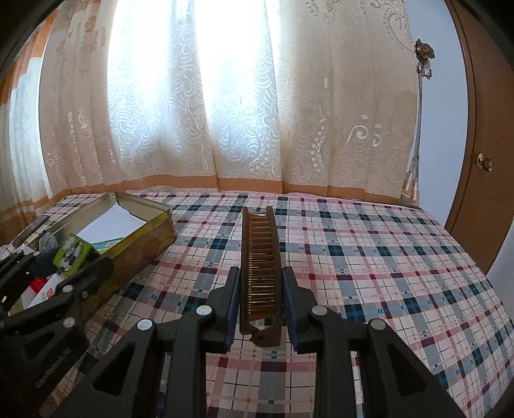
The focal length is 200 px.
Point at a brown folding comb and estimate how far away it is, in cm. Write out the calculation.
Location: (259, 257)
Edges: (240, 276), (282, 276)
Size in pixels = 282 - 240 = 42 px
Physical size ≈ 2.5 cm
Distance from the camera = focal length * physical size / size in pixels = 200 * 2.5 / 42 = 11.9 cm
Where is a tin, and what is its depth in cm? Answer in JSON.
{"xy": [154, 231], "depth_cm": 23.3}
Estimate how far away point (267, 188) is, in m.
0.43
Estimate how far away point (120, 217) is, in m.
0.31
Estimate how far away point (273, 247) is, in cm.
12.7
